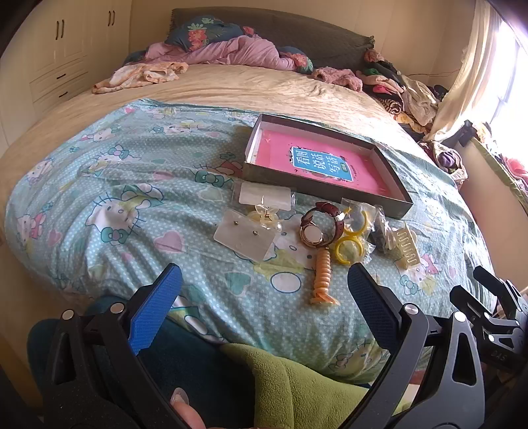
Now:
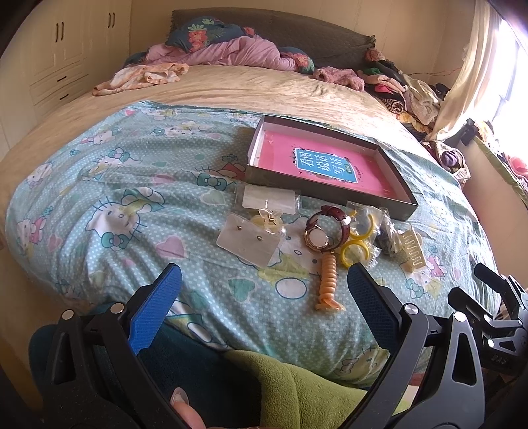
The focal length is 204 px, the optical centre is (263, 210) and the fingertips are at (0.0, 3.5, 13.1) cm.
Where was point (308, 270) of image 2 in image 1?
[303, 265]
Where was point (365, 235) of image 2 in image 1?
[359, 231]
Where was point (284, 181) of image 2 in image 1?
[281, 179]
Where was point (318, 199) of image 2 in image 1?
[314, 196]
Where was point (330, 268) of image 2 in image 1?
[324, 264]
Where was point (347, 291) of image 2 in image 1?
[342, 287]
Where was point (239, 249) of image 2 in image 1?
[235, 244]
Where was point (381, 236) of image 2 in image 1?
[375, 233]
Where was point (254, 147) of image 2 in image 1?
[251, 145]
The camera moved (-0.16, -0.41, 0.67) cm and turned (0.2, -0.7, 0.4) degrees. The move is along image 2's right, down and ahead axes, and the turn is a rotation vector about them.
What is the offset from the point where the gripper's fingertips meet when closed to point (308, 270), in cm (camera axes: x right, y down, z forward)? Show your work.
In image 1: (303, 265)
Lens distortion: small
Without the rotation = (303, 265) rotated by (-0.2, 0.7, -0.4) degrees = (306, 266)
Parallax in y = 266 - 270 = -4 px, too small to triangulate
Depth by eye: about 23.0 cm
Right of the camera: about 5.3 cm
Down from the camera: about 7.1 cm
Offset = (right, down, depth) - fingertips = (5.3, 7.1, 23.0) - (0.0, 3.5, 13.1) = (5.3, 3.6, 9.9) cm
If I closed now, would that point be between the fingertips? no
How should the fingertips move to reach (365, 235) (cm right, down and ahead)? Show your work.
In image 1: (359, 231)
Lens distortion: small
Without the rotation = (359, 231) rotated by (-0.2, 0.7, -0.4) degrees = (362, 231)
Parallax in y = 231 - 235 = -4 px, too small to triangulate
Depth by eye: about 22.3 cm
Right of the camera: about 12.3 cm
Down from the camera: about 3.0 cm
Offset = (right, down, depth) - fingertips = (12.3, 3.0, 22.3) - (0.0, 3.5, 13.1) = (12.3, -0.5, 9.2) cm
If I closed now, would that point be between the fingertips? no
